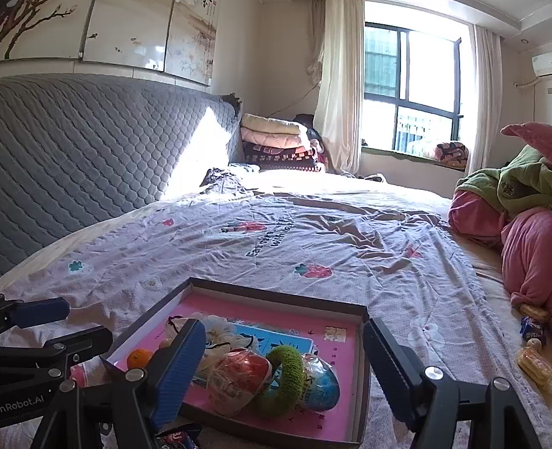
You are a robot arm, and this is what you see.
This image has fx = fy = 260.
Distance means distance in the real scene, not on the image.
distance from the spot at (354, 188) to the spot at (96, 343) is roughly 1.35 meters
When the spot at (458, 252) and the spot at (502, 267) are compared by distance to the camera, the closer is the spot at (502, 267).
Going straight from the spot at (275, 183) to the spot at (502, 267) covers 1.05 meters.
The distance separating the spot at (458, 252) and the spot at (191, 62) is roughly 1.86 meters.
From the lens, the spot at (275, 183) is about 1.28 meters away.
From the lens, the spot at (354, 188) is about 1.33 meters away.
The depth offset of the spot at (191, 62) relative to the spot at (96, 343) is 1.35 meters.
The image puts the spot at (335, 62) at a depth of 2.26 meters.
